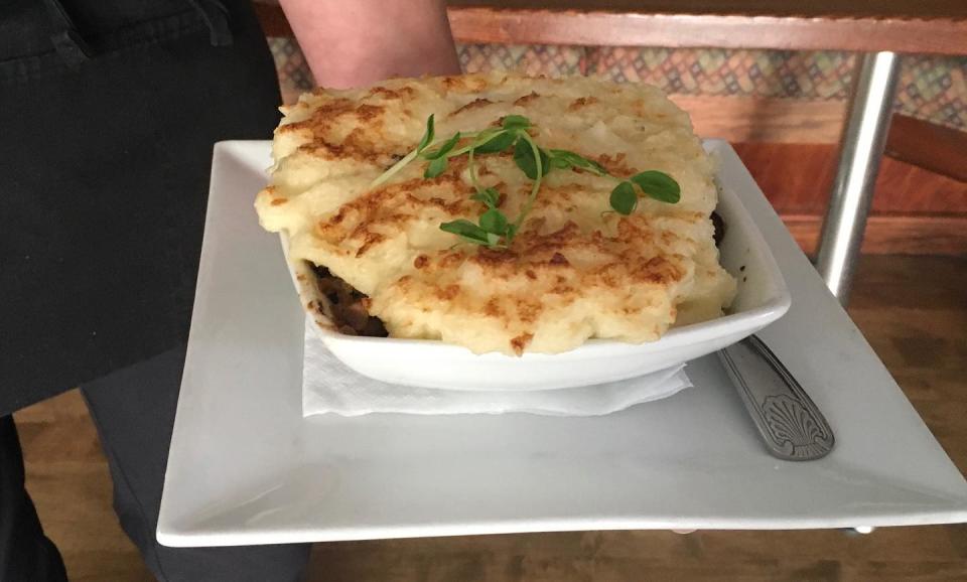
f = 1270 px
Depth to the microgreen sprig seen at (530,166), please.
406 millimetres
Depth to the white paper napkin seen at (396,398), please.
406 millimetres
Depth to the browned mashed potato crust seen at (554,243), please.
382 millimetres
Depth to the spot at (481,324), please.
364 millimetres
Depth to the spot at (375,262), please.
389 millimetres
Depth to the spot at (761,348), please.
426 millimetres
